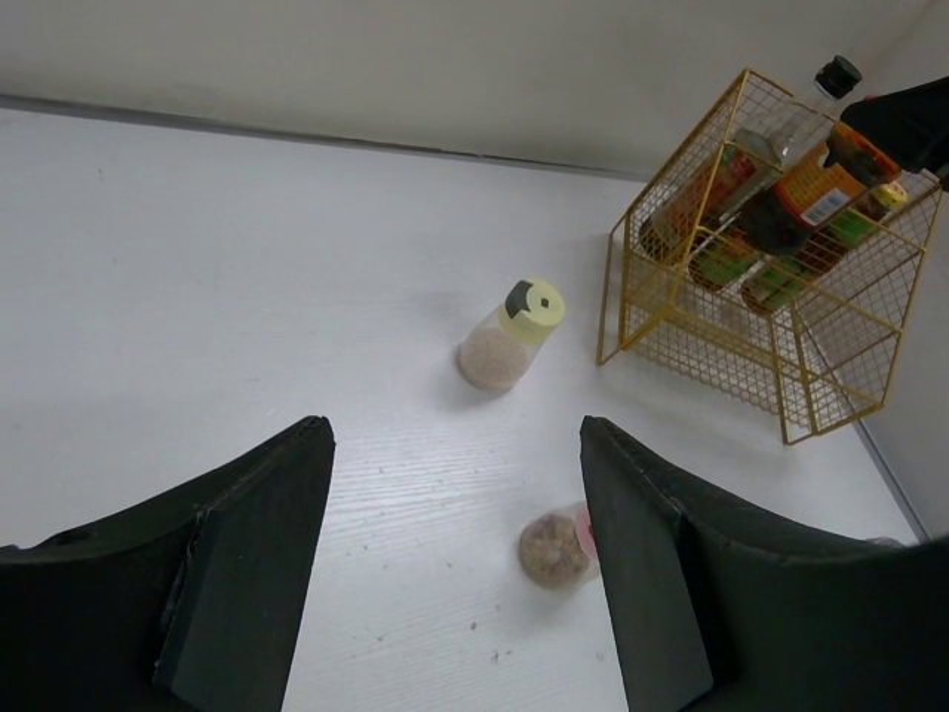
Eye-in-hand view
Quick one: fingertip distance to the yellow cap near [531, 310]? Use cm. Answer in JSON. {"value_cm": 31.8}
